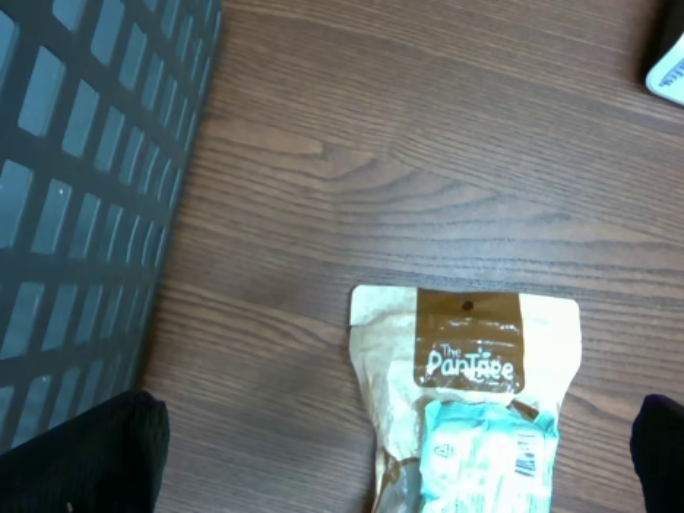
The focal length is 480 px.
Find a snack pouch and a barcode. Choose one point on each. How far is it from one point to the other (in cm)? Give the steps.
Snack pouch: pixel (465, 358), depth ≈ 29.6 cm
Barcode: pixel (526, 462), depth ≈ 26.9 cm
Offset across the image ≈ 6.1 cm
Depth offset = 29.6 - 26.9 = 2.7 cm
Straight-line distance = √(offset across the image² + depth offset²) = √(6.1² + 2.7²) = 6.7 cm
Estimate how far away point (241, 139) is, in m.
0.340
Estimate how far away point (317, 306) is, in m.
0.330
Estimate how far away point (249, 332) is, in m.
0.326
